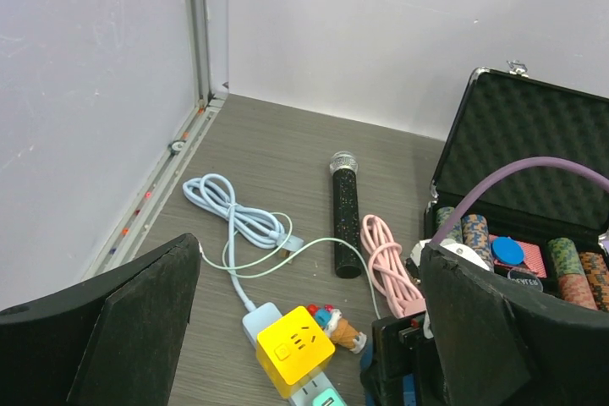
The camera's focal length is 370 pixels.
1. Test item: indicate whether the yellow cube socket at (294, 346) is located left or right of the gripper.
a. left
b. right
a. left
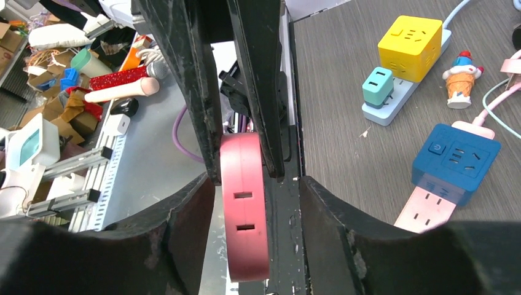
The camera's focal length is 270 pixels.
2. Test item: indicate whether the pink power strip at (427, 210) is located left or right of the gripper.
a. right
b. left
a. right
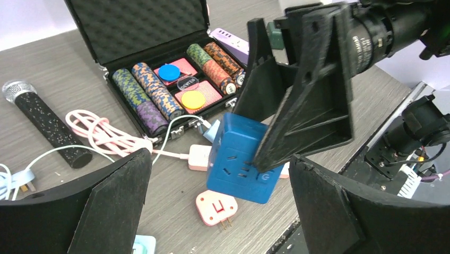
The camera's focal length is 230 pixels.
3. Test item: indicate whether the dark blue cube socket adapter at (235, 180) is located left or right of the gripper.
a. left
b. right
b. right
